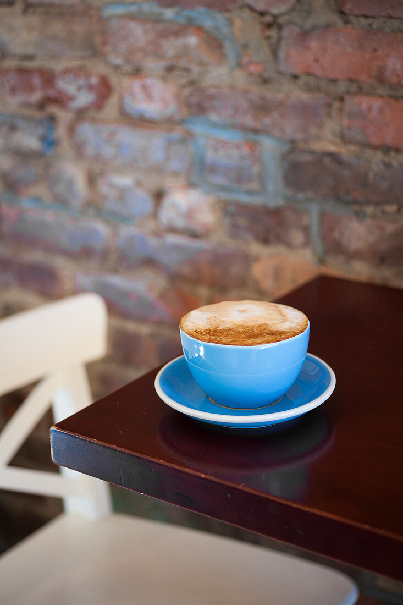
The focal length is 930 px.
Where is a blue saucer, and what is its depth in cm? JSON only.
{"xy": [249, 418], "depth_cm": 78.0}
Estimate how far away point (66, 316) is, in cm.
125.3
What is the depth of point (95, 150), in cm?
151.1
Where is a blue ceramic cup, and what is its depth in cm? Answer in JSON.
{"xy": [245, 369], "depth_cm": 78.0}
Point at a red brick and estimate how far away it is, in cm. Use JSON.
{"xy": [263, 110], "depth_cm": 130.8}
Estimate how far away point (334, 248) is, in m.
1.315
